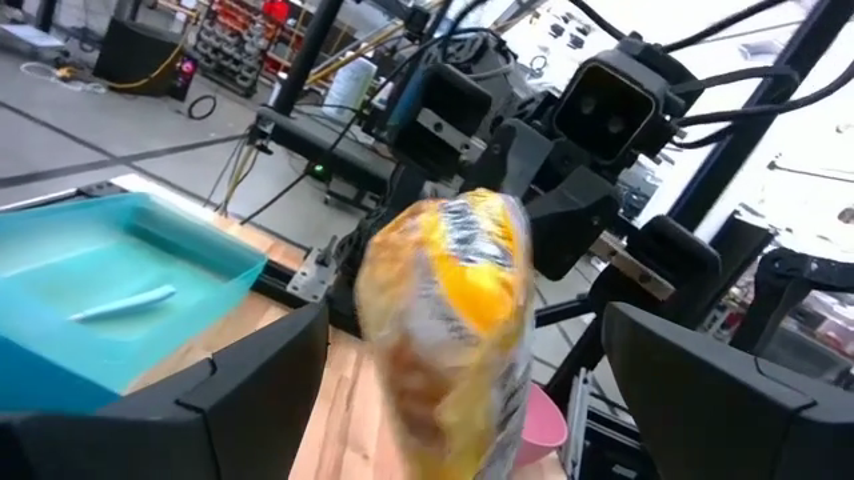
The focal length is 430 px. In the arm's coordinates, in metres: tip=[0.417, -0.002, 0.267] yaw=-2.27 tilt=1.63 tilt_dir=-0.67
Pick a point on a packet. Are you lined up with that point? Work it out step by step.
Packet: at (454, 307)
Going straight down, the gripper lands at: (470, 319)
Error right in the picture ≈ -0.007 m
Error up in the picture ≈ -0.007 m (measured parallel to the ground, though from here the point appears above the landing spot)
Picture right, in the arm's axes = (cos(yaw), sin(yaw)) = (cos(-2.27), sin(-2.27)) = (-0.644, -0.765)
Picture up, in the arm's axes = (-sin(yaw), cos(yaw)) = (0.765, -0.644)
Move = error right · picture right + error up · picture up = -0.007 · (-0.644, -0.765) + (-0.007) · (0.765, -0.644) = (-0.001, 0.010) m
Goal = tip + move = (0.417, -0.002) + (-0.001, 0.010) = (0.416, 0.008) m
Distance to move = √((-0.001)² + 0.010²) = 0.010 m
Lined up (within 0.02 m)? 0.010 < 0.02, so yes
